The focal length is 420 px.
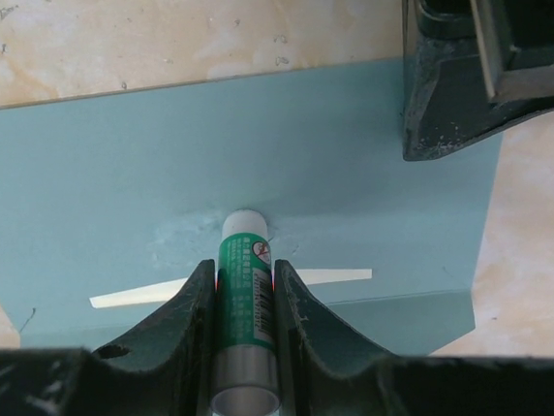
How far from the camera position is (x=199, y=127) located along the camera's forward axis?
14.9 centimetres

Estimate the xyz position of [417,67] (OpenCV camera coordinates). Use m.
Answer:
(0.028, -0.028, 0.084)

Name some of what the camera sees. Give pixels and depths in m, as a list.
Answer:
- green glue stick (245, 345): 0.113 m

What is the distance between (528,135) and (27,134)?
7.24 inches

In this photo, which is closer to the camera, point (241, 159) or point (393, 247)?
point (241, 159)

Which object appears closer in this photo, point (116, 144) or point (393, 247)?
point (116, 144)

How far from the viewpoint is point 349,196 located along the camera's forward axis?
0.17m

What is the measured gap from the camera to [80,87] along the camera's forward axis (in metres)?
0.14

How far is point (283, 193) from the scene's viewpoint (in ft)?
0.54

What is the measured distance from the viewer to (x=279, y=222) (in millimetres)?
173

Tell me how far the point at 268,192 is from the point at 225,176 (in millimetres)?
18

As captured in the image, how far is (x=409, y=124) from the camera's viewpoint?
12.2 centimetres

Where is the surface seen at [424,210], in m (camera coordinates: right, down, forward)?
(0.060, 0.001, 0.174)

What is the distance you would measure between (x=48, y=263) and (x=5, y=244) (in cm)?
1.9

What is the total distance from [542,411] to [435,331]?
0.593 ft

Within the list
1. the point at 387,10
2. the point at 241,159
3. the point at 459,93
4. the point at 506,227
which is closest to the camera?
the point at 459,93

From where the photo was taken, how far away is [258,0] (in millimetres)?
129

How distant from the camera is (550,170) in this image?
0.17m
